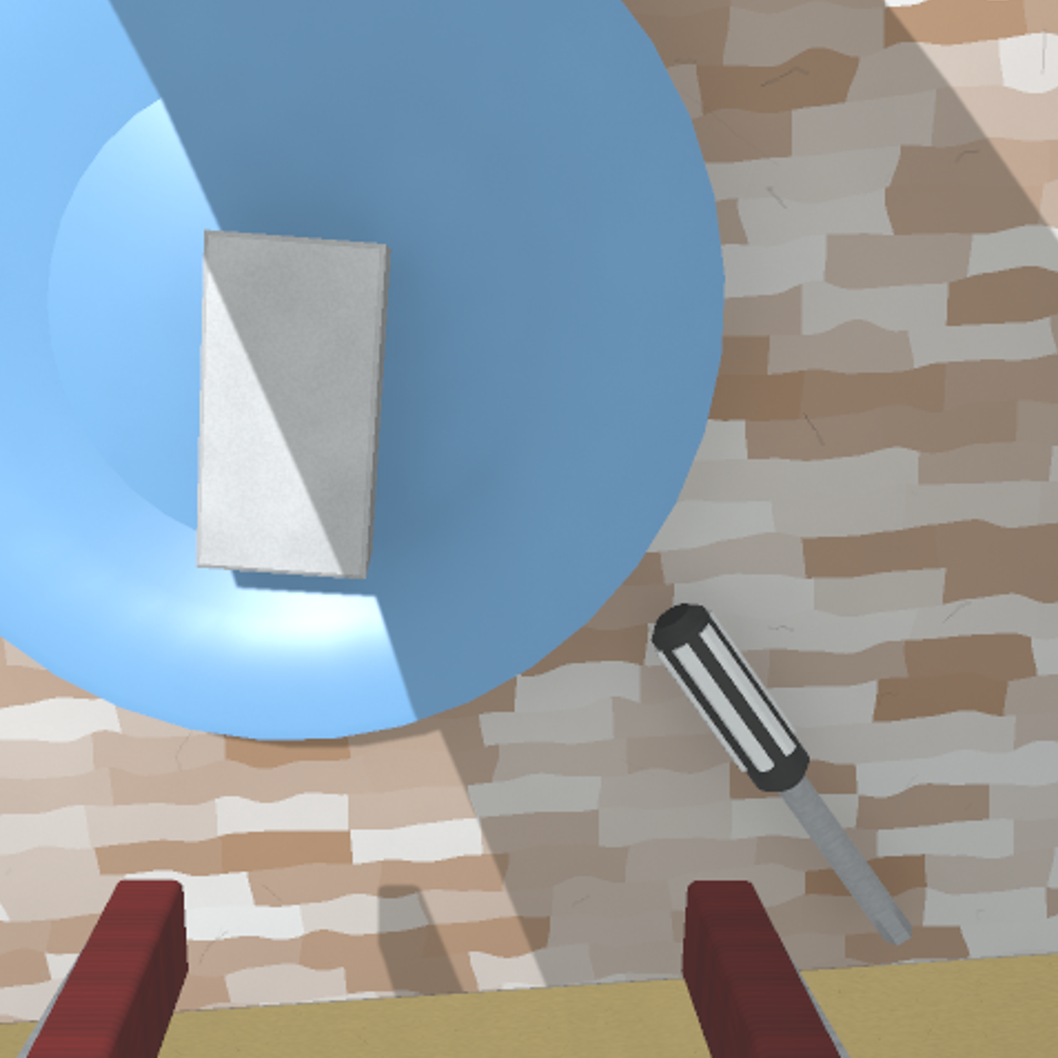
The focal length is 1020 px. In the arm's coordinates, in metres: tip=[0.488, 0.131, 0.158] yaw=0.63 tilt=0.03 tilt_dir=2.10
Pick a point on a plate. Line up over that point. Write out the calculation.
Plate: at (83, 324)
Spot straight below the gripper: (435, 665)
Offset right in the image: about -0.084 m
Offset up in the image: about 0.081 m
Image right, in the arm's axes = (cos(yaw), sin(yaw)) = (cos(0.63), sin(0.63)) = (0.808, 0.589)
Image up, in the arm's axes = (-sin(yaw), cos(yaw)) = (-0.589, 0.808)
Move = offset right * image right + offset up * image up = -0.084 * (0.808, 0.589) + 0.081 * (-0.589, 0.808) = (-0.116, 0.016) m
Goal = tip + move = (0.488, 0.131) + (-0.116, 0.016) = (0.372, 0.147) m
Length of the move = sqrt((-0.116)^2 + 0.016^2) = 0.117 m
Lined up before moving (within 0.02 m)? 0.117 >= 0.02, so no
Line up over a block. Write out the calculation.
Block: at (289, 402)
Spot straight below the gripper: (435, 665)
Offset right in the image: about -0.032 m
Offset up in the image: about 0.066 m
Image right, in the arm's axes = (cos(yaw), sin(yaw)) = (cos(0.63), sin(0.63)) = (0.808, 0.589)
Image up, in the arm's axes = (-sin(yaw), cos(yaw)) = (-0.589, 0.808)
Move = offset right * image right + offset up * image up = -0.032 * (0.808, 0.589) + 0.066 * (-0.589, 0.808) = (-0.065, 0.034) m
Goal = tip + move = (0.488, 0.131) + (-0.065, 0.034) = (0.423, 0.165) m
Length of the move = sqrt((-0.065)^2 + 0.034^2) = 0.073 m
Lined up before moving (within 0.02 m)? 0.073 >= 0.02, so no
